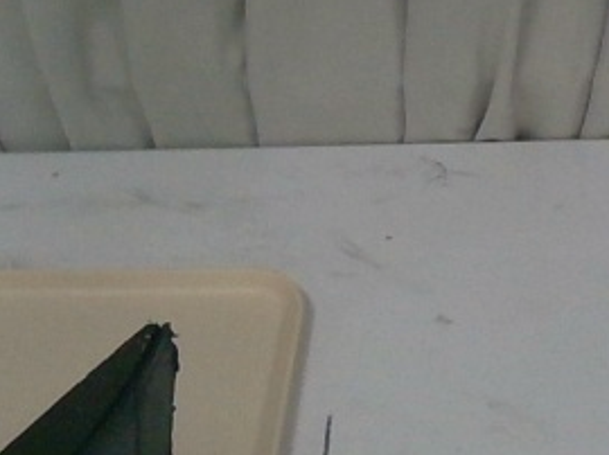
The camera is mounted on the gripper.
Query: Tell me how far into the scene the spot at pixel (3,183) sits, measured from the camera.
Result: 24.7 inches
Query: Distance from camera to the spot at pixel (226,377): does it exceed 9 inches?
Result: yes
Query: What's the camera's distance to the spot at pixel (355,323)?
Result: 19.1 inches
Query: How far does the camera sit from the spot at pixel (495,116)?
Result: 23.2 inches
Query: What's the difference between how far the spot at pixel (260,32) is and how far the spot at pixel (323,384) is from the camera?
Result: 4.0 inches
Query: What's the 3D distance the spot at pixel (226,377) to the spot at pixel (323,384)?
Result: 1.9 inches
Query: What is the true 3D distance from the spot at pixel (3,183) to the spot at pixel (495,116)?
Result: 13.0 inches
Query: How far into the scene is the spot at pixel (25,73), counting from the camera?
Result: 23.9 inches
